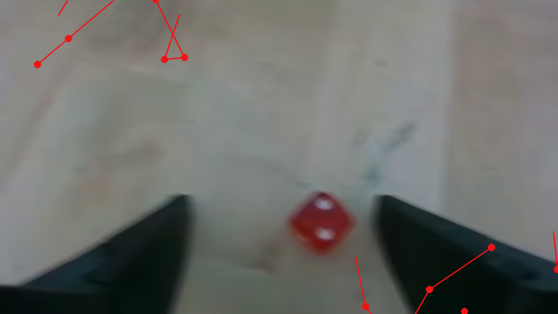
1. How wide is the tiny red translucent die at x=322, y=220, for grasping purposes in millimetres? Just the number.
15
